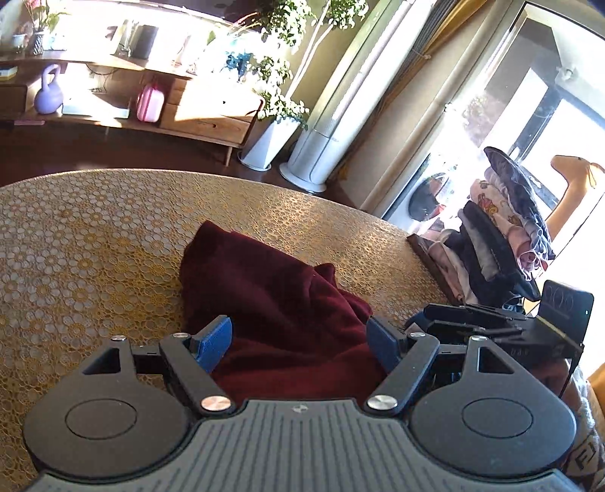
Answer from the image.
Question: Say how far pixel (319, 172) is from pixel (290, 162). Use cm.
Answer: 22.1 cm

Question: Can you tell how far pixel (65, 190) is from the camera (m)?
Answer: 0.316 m

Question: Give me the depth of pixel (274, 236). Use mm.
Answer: 508 mm

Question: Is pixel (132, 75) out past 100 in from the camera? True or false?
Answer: false

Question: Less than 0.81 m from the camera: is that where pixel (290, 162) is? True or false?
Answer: false

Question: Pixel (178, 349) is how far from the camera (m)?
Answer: 0.086 m

